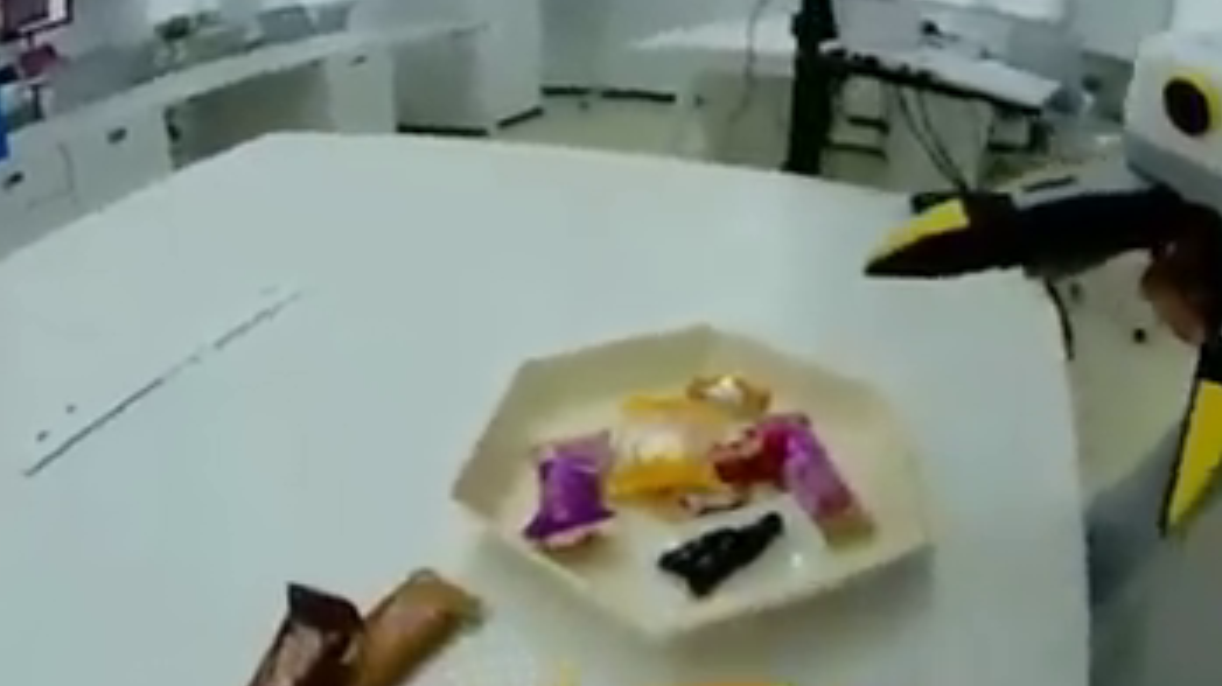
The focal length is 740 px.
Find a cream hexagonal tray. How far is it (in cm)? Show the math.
Location: (558, 397)
Endpoints: (491, 528), (897, 420)
Apparent size = sqrt((897 - 491)^2 + (528 - 420)^2) = 420 px
Real size: about 20.6 cm
Depth = focal length * real size / apparent size = 740 * 20.6 / 420 = 36.3 cm
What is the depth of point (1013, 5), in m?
3.44
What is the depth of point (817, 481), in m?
0.33
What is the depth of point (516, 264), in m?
0.59
